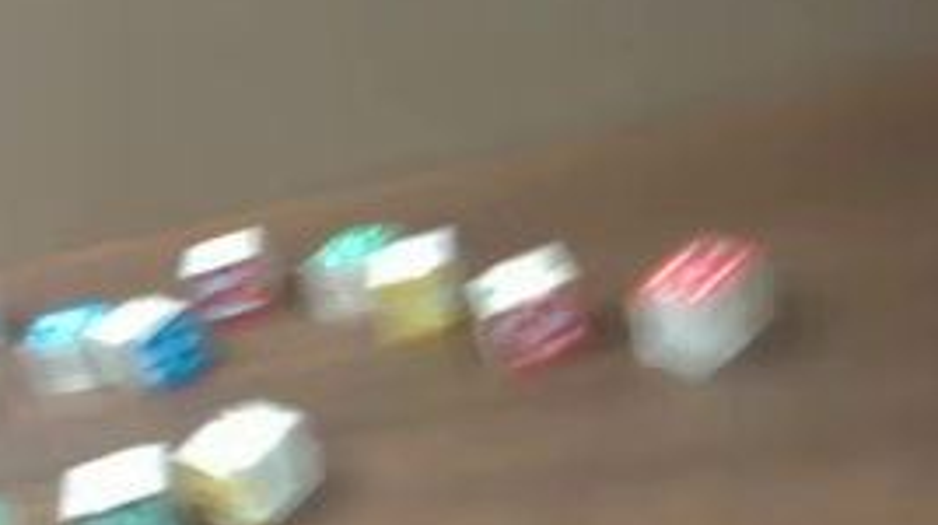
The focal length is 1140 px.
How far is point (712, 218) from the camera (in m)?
0.483
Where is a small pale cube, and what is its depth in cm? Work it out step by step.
Position in the image: (701, 302)
Endpoints: (644, 363), (757, 250)
Size in the image = √((757 − 644)² + (363 − 250)²) = 160 px
Actual size ≈ 5.8 cm
Depth = focal length × actual size / size in the image = 1140 × 5.8 / 160 = 41.3 cm
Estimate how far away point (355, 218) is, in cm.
59.8
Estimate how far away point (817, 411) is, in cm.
36.2
